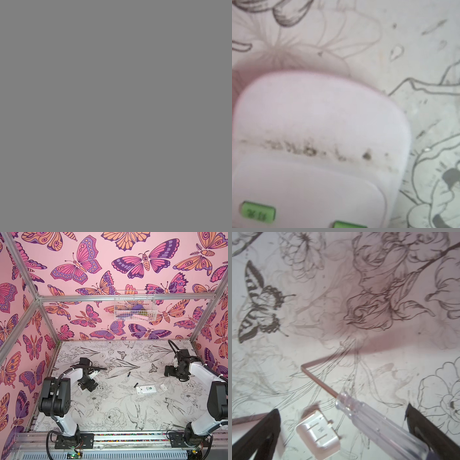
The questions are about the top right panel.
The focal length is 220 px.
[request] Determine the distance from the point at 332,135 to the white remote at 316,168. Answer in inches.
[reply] 0.4 inches
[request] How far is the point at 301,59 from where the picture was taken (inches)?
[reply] 3.1 inches
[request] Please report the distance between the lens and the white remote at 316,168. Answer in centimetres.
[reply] 6.7 centimetres
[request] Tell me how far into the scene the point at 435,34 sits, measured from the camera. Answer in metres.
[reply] 0.083 metres
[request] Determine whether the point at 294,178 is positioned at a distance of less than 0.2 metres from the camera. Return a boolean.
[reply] true
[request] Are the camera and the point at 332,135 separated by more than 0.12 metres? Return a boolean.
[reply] false
